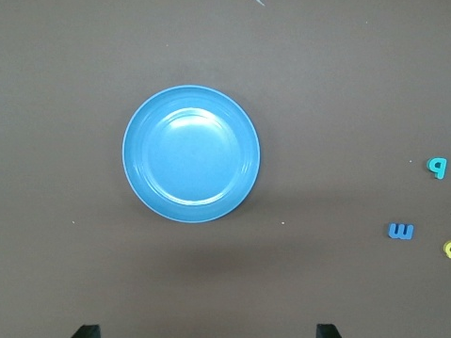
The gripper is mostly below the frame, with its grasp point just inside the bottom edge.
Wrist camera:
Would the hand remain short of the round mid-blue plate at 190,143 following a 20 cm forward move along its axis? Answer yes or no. yes
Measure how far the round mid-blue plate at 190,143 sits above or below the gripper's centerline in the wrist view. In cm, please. Moving 10.4 cm up aligns it.
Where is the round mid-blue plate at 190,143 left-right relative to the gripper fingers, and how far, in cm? About 5.2 cm to the left, I think.
